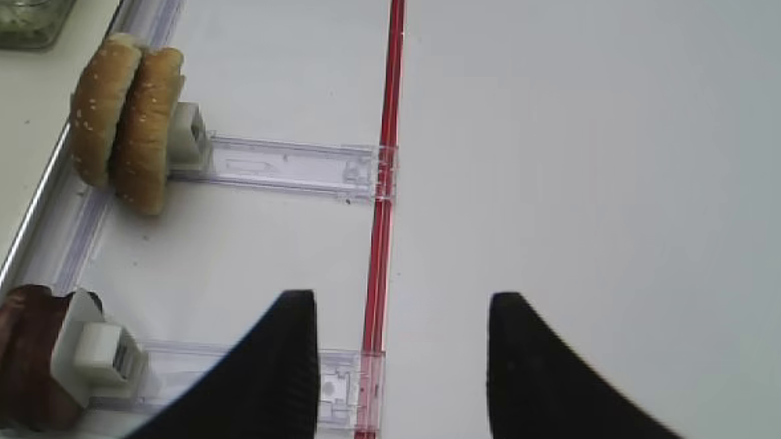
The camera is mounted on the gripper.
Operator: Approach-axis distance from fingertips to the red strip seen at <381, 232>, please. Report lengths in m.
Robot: ~0.223 m
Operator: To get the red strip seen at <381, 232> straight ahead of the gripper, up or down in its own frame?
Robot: down
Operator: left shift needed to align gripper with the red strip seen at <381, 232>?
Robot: yes
